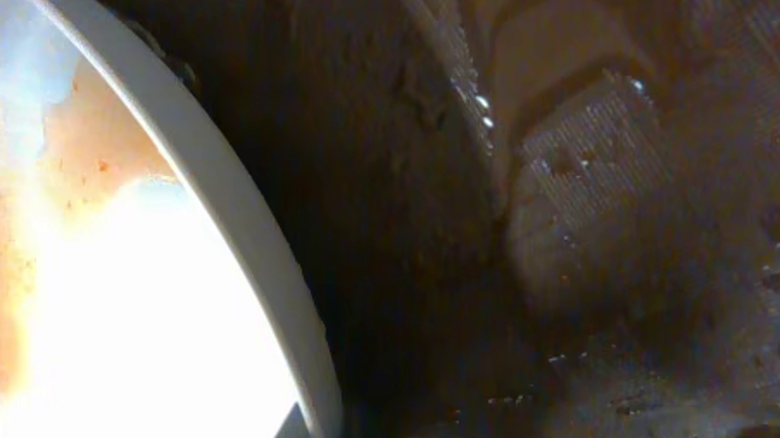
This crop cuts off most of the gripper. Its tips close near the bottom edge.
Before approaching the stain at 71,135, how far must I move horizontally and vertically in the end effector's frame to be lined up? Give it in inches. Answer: left: 2.0 in, up: 1.6 in
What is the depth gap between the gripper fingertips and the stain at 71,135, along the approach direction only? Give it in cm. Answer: 3.4 cm
